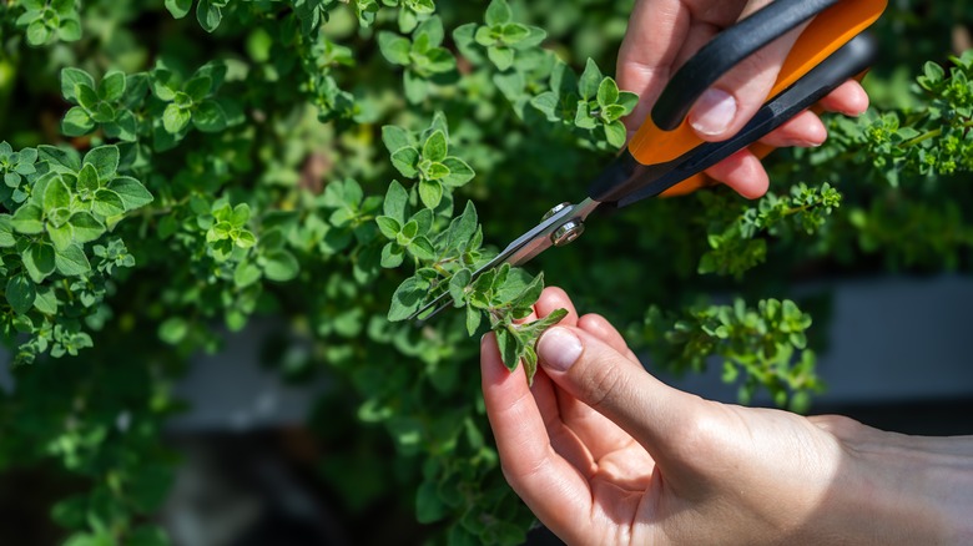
- est. distance the leaf cluster at (740, 347) to the black rubber grip at (760, 125): 0.08 m
- nearer the camera, the surface at (623, 277) or the metal blade at (522, 248): The metal blade at (522, 248)
- more remote of the surface at (124, 325) and the surface at (843, 456): The surface at (124, 325)
- viewer distance to the leaf cluster at (740, 347): 0.46 m
- depth of the black rubber grip at (760, 125): 0.43 m
- the surface at (700, 429) distance to camera: 0.41 m
- estimated 3D distance, the surface at (124, 325) to the metal blade at (522, 248): 0.17 m
- the surface at (700, 429) ↔ the surface at (623, 277) distance: 0.12 m
